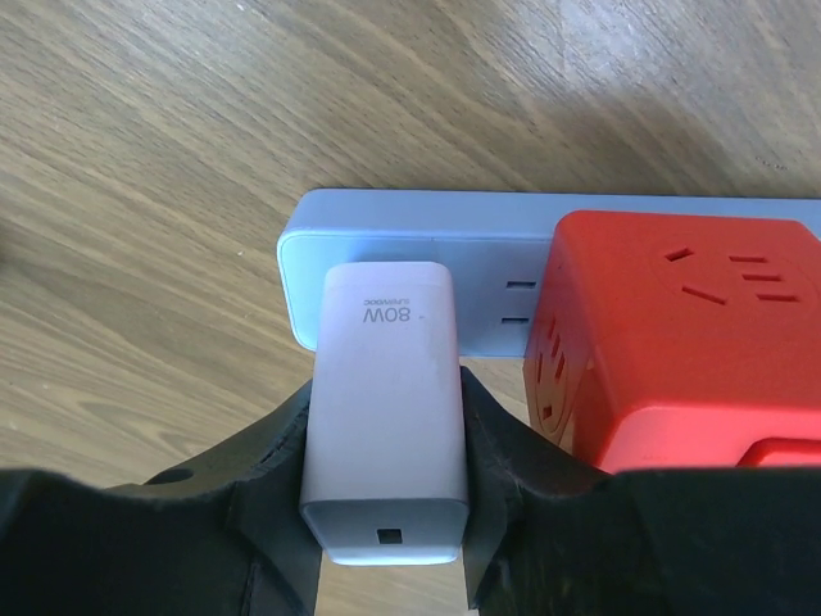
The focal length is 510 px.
If the plug located at <674, 345> and the white SUPERVOOC charger located at <386, 465> were swept leftward together in the camera's view, which of the white SUPERVOOC charger located at <386, 465> or the plug located at <674, 345> would be at the back, liable to be bumped from behind?
Answer: the plug
If the image is turned a quarter turn counterclockwise, does the plug located at <674, 345> end up lower or higher than the power strip located at <491, 238>?
Answer: higher
Suppose the power strip located at <491, 238> and the plug located at <674, 345> were shifted, keeping their distances from the camera, so it looked straight through both. Which would be at the back, the plug located at <674, 345> or the power strip located at <491, 238>?
Answer: the power strip
If the plug located at <674, 345> were picked up and set down right beside the power strip located at <491, 238>, would it have moved mostly toward the camera or away from the camera?
Answer: away from the camera
